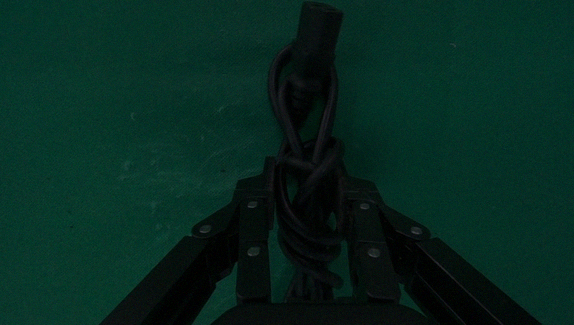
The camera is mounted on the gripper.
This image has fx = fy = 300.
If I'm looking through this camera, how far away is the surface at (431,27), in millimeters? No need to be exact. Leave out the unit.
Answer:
172
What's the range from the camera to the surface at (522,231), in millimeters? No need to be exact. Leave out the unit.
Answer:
192
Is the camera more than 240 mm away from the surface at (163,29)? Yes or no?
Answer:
No.
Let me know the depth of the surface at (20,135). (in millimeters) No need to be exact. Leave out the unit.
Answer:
181
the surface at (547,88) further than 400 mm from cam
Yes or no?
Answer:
No.
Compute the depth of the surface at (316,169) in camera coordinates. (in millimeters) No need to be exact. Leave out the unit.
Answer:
148
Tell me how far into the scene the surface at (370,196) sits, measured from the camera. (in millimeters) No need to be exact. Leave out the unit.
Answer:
133
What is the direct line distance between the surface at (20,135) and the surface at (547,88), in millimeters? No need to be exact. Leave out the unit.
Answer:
325
